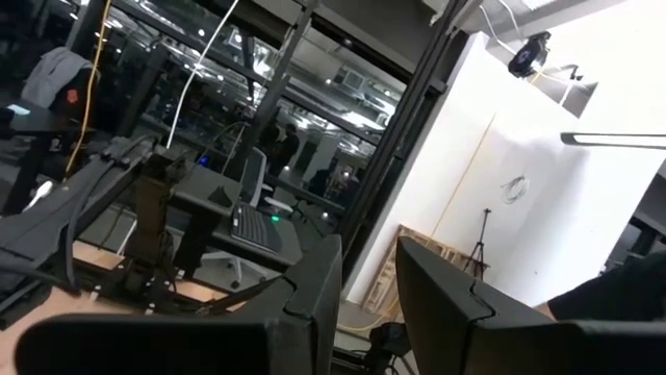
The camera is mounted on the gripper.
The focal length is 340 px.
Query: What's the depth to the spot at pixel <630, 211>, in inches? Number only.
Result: 110.5
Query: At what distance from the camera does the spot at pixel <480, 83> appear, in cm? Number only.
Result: 328.0
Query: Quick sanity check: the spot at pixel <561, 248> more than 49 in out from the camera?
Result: yes
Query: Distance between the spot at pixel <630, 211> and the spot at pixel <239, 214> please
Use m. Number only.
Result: 3.206
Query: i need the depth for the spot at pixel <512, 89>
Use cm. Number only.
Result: 322.3
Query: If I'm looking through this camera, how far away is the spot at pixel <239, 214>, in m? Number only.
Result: 1.392
